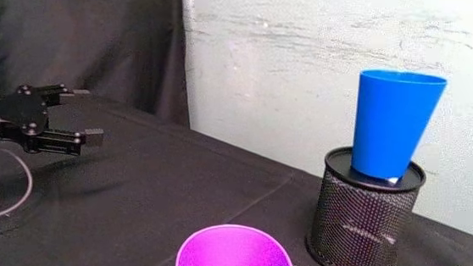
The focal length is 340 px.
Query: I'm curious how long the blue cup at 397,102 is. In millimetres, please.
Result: About 92 mm.
